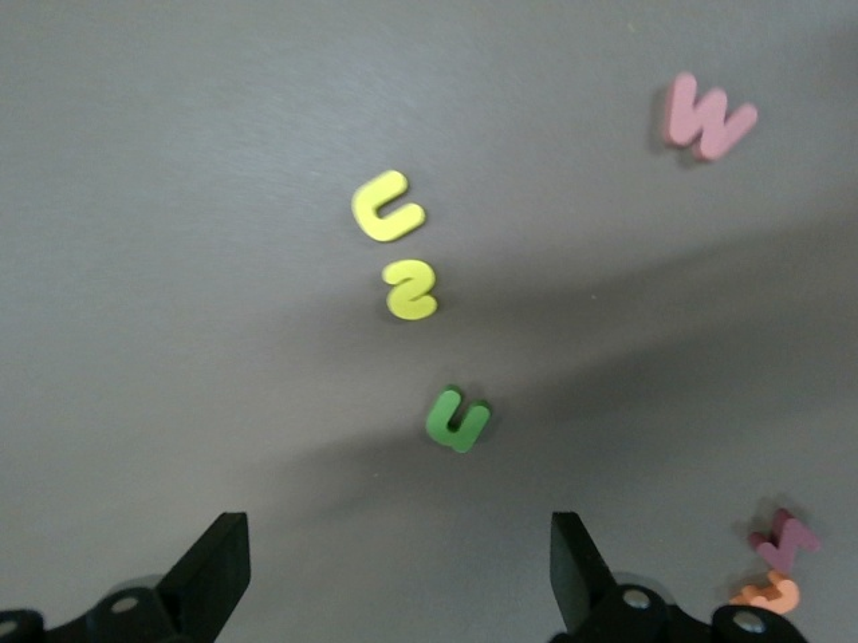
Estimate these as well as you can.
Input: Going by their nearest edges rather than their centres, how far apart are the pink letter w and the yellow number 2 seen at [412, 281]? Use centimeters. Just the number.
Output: 10.4
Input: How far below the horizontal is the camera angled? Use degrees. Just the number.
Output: 79
